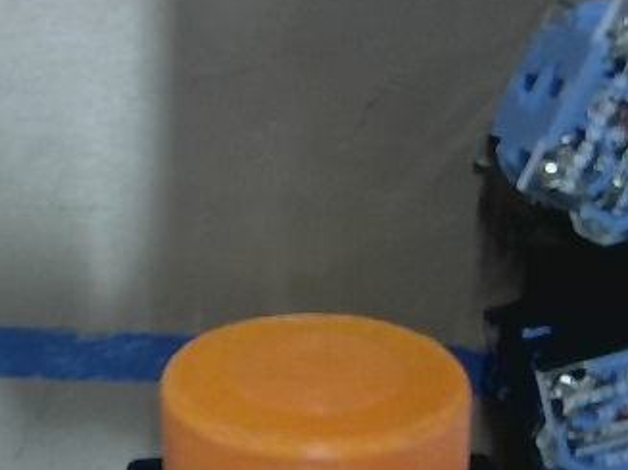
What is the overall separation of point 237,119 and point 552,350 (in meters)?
0.07

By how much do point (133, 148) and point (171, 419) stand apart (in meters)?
0.06

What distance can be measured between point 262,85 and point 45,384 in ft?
0.25

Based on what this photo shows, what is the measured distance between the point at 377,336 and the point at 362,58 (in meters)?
0.06

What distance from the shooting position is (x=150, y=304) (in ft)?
0.59

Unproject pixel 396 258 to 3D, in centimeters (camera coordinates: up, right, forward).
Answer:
(-0.5, 1.7, 18.4)

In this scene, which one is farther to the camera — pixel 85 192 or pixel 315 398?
pixel 85 192

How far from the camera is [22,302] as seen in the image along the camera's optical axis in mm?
176

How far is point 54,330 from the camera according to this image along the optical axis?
0.18 meters

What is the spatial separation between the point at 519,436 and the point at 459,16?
0.08m

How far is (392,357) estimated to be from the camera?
147 mm

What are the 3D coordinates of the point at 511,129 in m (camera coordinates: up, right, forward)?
(0.019, 0.035, 0.159)

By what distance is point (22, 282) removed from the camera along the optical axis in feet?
0.57

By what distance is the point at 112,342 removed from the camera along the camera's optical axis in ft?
0.59

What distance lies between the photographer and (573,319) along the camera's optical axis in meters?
0.17

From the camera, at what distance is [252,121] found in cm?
17.3

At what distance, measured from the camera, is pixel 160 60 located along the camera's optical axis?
0.17 metres

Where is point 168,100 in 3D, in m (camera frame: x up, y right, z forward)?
(0.026, -0.028, 0.169)

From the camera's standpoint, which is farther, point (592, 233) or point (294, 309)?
point (294, 309)

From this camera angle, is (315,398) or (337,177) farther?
(337,177)
